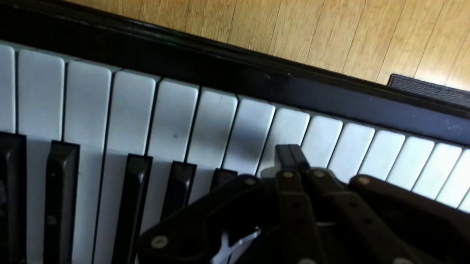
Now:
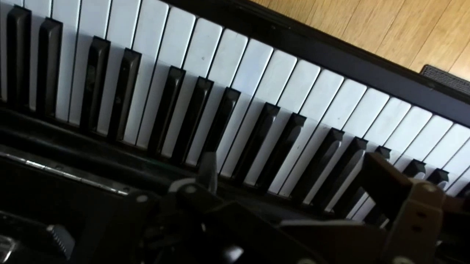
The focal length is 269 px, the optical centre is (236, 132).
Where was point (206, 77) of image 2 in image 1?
[184, 161]
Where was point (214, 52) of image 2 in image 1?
[191, 125]
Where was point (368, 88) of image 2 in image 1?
[407, 136]
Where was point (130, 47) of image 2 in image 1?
[60, 138]
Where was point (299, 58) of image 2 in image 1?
[311, 114]
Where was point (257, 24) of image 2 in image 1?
[244, 75]
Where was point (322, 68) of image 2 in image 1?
[344, 121]
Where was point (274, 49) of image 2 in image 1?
[277, 107]
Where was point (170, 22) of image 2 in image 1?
[118, 92]
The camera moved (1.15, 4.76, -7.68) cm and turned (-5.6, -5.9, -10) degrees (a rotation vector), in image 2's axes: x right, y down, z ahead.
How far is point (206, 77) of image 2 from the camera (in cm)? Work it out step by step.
Match in image 1: (184, 161)
Lens distortion: small
Without the rotation = (184, 161) rotated by (5.6, 5.9, 10) degrees = (210, 128)
Shift in y = 128 - 77 = 51 px
Pixels from centre = 128 - 132 = -4 px
Depth = (focal length * move down - pixels from centre * move ahead) / shift = (269 * 4.76 - (-4) * (-7.68)) / 51 = (1280.44 - 30.72) / 51 = 1249.72 / 51 = 24.5 cm
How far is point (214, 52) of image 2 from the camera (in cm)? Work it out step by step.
Match in image 1: (191, 125)
Lens distortion: small
Without the rotation = (191, 125) rotated by (5.6, 5.9, 10) degrees = (223, 94)
Shift in y = 94 - 52 = 42 px
Pixels from centre = 94 - 132 = -38 px
Depth = (focal length * move down - pixels from centre * move ahead) / shift = (269 * 4.76 - (-38) * (-7.68)) / 42 = (1280.44 - 291.84) / 42 = 988.6 / 42 = 23.5 cm
